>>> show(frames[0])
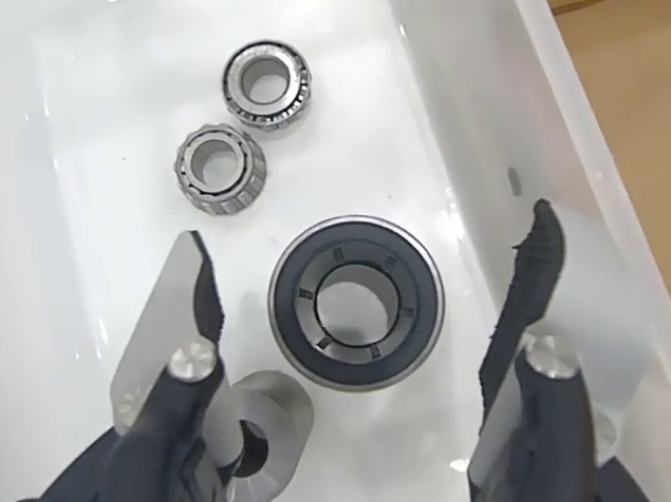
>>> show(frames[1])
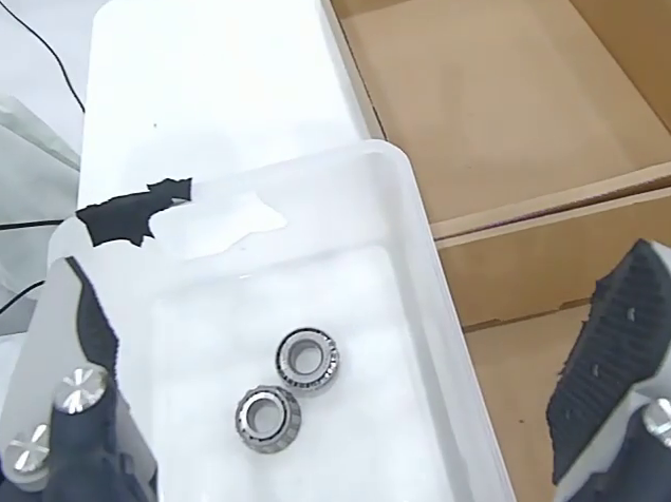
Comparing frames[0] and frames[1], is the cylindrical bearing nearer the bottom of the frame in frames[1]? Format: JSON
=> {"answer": "yes"}
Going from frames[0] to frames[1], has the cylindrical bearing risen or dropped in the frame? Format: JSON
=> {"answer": "dropped"}
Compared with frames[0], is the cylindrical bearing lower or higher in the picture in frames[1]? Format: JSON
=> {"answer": "lower"}
